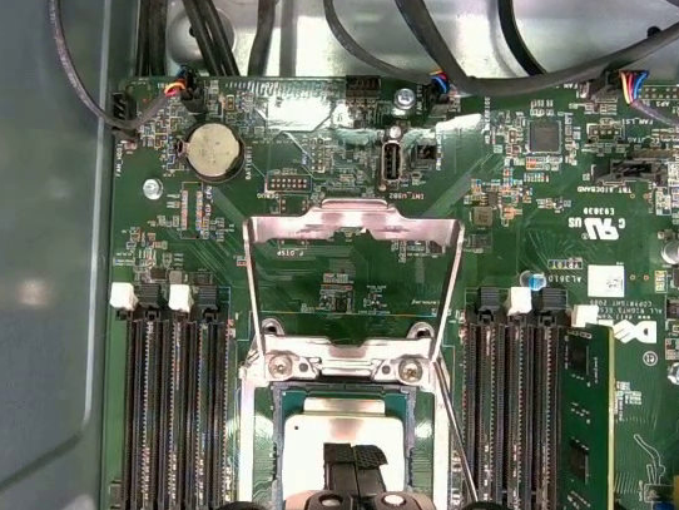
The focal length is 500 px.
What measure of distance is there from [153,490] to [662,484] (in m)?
0.18

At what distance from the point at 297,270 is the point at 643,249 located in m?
0.13

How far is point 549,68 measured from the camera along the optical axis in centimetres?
20.1

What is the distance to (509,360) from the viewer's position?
0.18 meters

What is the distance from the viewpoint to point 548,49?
7.94 inches

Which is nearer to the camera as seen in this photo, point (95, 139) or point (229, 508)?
point (229, 508)

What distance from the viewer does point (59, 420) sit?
0.16 meters

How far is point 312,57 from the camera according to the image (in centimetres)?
20.3

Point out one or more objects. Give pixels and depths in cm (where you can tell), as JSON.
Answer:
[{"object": "green module", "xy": [585, 430], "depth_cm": 16.1}, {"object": "cpu cover", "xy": [353, 214]}, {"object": "case wall", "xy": [3, 263], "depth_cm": 12.9}, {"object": "thin locking lever", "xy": [456, 430], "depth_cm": 18.0}]

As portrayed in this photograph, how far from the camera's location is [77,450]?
0.17 m

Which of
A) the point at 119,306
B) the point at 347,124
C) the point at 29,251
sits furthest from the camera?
the point at 347,124

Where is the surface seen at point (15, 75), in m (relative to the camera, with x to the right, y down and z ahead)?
(-0.090, -0.050, 0.132)

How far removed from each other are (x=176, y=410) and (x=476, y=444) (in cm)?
11.0

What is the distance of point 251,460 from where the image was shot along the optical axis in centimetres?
17.9

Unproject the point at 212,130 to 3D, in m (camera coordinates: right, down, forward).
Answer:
(-0.047, -0.046, 0.181)

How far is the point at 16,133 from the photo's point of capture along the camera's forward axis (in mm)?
133

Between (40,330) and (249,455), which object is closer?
(40,330)

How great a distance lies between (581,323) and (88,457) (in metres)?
0.18
